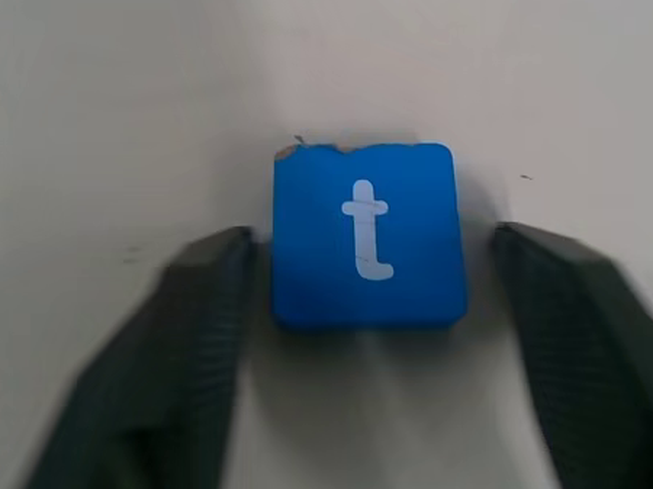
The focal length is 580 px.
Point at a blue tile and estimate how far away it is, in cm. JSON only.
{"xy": [366, 241], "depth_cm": 9.6}
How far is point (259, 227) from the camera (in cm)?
10.4
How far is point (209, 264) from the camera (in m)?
0.081
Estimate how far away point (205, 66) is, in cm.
11.7
